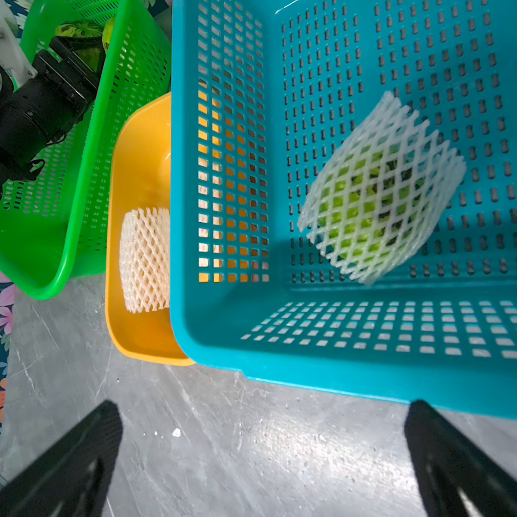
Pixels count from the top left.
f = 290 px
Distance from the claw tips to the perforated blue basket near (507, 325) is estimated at fourteen centimetres.
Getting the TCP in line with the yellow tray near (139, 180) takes fourteen centimetres to the left and zero centimetres up.
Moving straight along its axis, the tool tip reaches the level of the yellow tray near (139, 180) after twenty-nine centimetres.
